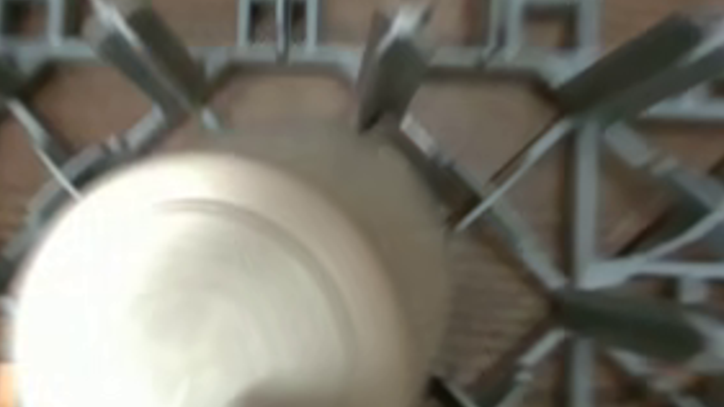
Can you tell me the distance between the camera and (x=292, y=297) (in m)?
0.111

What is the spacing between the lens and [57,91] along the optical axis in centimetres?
22.9

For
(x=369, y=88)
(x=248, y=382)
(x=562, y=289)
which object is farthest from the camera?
(x=562, y=289)

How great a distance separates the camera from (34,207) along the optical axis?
22.4 cm

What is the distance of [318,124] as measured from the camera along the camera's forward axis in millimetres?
227

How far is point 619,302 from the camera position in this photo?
0.613 feet

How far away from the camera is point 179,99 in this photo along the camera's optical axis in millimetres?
202

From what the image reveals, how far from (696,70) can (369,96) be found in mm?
64

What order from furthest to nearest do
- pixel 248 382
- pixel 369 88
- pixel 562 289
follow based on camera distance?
pixel 562 289
pixel 369 88
pixel 248 382

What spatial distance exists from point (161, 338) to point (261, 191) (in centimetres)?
2.4

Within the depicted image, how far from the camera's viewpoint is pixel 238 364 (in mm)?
109

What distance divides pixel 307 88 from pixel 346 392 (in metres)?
0.130

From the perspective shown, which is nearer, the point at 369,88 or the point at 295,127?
the point at 369,88

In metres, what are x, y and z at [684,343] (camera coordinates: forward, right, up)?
(0.151, 0.053, -0.023)

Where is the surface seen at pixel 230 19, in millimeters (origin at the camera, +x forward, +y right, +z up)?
(230, -37, 51)

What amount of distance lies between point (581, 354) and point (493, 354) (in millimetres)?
23

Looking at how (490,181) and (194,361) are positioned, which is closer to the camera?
(194,361)

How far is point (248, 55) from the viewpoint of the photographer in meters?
0.222

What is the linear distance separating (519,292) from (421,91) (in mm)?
60

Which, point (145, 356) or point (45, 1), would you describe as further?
point (45, 1)

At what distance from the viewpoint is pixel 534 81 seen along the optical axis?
23.0 cm

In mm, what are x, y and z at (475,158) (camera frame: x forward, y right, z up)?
(233, 29, 12)
